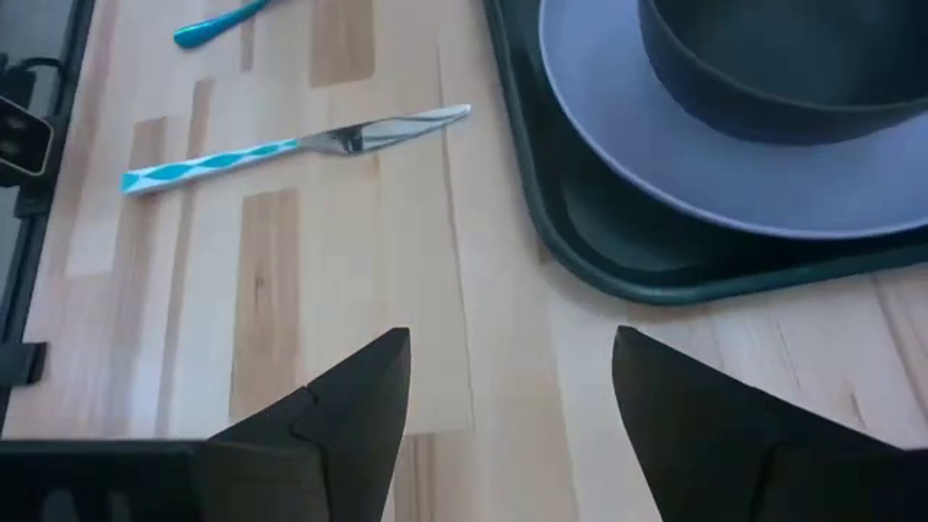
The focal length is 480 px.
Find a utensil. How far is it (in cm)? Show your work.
Position in the image: (353, 139)
Edges: (123, 186), (461, 118)
Span in the image = √((461 - 123)² + (186 - 118)²) = 345 px
True span ≈ 22.0 cm
Distance = focal length × true span / span in the image = 480 × 22.0 / 345 = 30.6 cm
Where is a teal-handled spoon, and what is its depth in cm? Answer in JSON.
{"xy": [197, 34], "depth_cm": 34.3}
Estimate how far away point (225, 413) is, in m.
0.254
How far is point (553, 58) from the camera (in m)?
0.260
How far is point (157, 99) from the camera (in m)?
0.334
